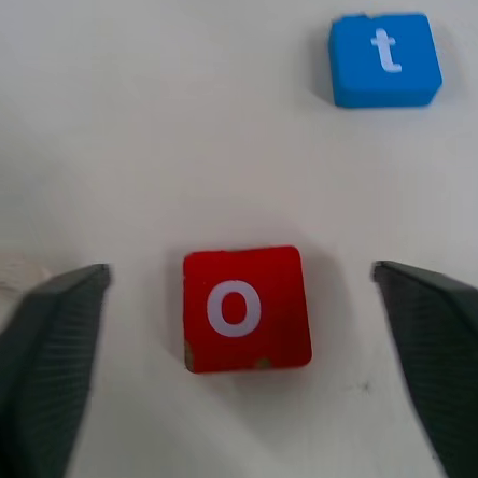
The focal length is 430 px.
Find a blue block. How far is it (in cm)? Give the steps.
Location: (383, 58)
Edge pixels: (331, 62), (438, 59)
Apparent span = sqrt((438 - 331)^2 + (62 - 59)^2) = 107 px
True span: about 3.3 cm
Depth = focal length * true span / apparent span = 430 * 3.3 / 107 = 13.3 cm
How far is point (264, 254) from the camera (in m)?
0.12
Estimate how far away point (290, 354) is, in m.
0.11
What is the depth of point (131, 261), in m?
0.12
